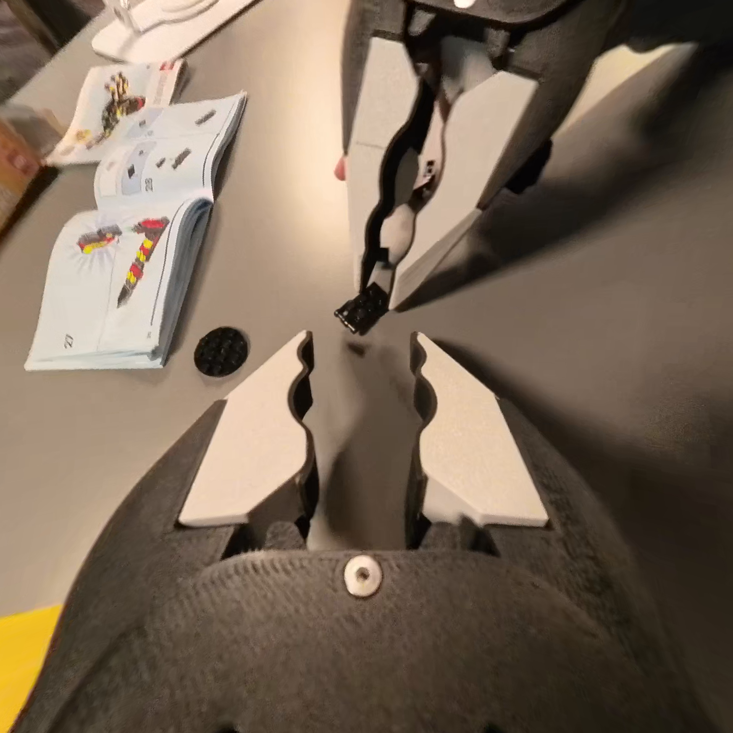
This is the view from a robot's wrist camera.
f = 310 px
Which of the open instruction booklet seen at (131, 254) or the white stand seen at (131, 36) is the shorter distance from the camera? open instruction booklet
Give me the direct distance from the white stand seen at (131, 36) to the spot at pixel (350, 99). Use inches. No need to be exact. 18
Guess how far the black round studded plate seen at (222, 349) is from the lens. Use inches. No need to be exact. 7
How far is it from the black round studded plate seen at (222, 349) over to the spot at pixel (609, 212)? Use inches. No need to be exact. 9
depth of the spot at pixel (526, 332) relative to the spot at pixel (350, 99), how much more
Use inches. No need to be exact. 1
